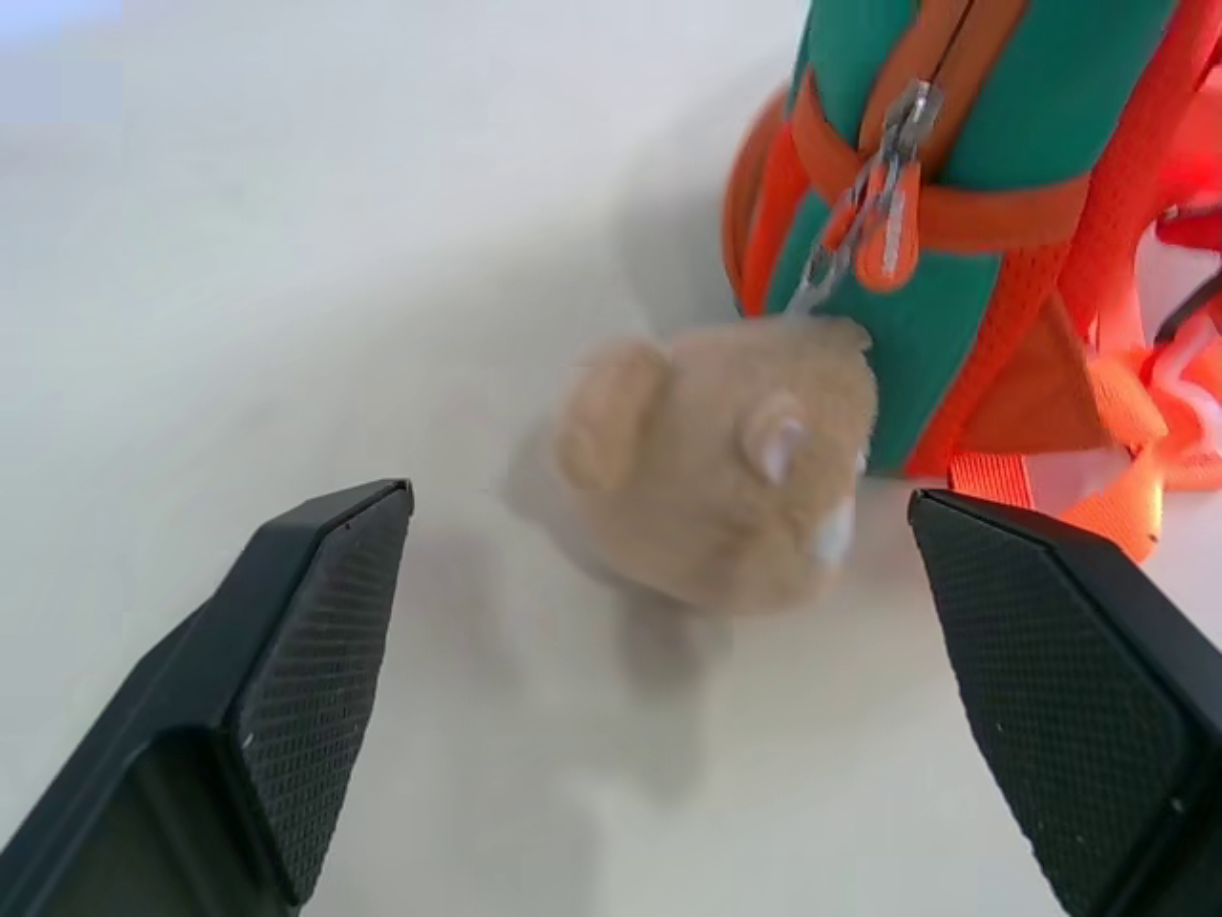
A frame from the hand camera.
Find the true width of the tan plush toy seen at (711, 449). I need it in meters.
about 0.058 meters
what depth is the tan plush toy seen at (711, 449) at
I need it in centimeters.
about 14.2 centimeters
